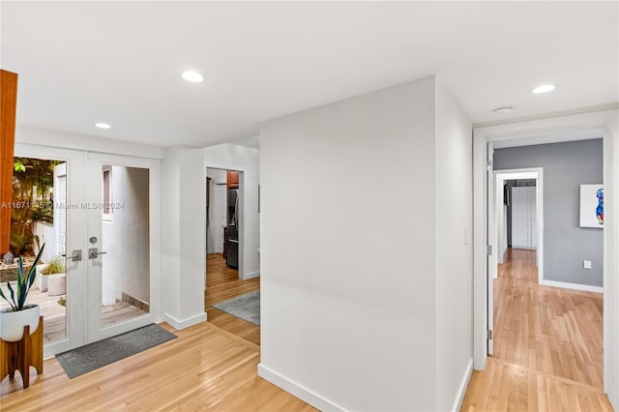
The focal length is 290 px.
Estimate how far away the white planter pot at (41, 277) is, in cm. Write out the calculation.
Edges: (42, 263), (41, 292)
Actual size ≈ 28.1 cm
Apparent size = √((42 − 41)² + (292 − 263)²) = 29 px
Depth = focal length × actual size ÷ apparent size = 290 × 28.1 ÷ 29 = 281.0 cm
